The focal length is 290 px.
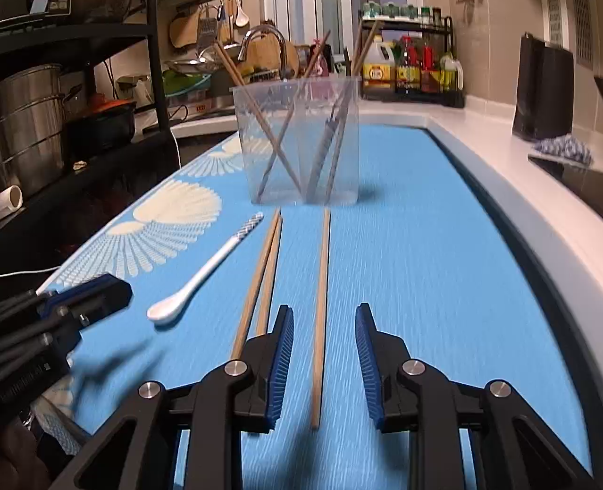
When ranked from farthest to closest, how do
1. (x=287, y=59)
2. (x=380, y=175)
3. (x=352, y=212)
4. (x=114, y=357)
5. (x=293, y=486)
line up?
1. (x=287, y=59)
2. (x=380, y=175)
3. (x=352, y=212)
4. (x=114, y=357)
5. (x=293, y=486)

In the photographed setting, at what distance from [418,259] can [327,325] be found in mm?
110

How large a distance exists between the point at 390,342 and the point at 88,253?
14.21 inches

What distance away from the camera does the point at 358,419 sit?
0.13m

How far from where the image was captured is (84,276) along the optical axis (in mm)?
259

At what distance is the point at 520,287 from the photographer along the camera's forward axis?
0.19 metres

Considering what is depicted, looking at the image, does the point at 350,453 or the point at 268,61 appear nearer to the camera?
the point at 350,453

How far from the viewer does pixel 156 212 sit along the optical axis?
373 millimetres

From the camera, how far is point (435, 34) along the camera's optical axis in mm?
912

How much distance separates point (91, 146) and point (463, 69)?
1316 mm

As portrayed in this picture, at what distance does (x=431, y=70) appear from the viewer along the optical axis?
3.085 ft

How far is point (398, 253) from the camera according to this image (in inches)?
10.07

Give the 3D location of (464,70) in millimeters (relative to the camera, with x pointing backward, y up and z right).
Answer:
(-831, 674, 613)

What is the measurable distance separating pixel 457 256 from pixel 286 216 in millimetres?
195

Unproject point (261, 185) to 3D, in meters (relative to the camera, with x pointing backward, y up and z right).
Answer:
(-0.367, 0.077, -0.053)

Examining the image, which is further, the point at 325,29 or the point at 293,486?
the point at 325,29

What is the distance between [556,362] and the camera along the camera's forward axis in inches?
5.07

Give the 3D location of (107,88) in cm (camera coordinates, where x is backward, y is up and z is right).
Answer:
(-82.1, 60.5, -77.4)

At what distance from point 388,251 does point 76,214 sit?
2.572 feet

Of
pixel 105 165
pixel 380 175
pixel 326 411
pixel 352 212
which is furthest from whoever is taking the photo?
pixel 105 165

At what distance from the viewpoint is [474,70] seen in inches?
29.28

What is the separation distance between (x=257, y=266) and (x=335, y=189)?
0.15m

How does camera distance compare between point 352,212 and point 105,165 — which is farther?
point 105,165
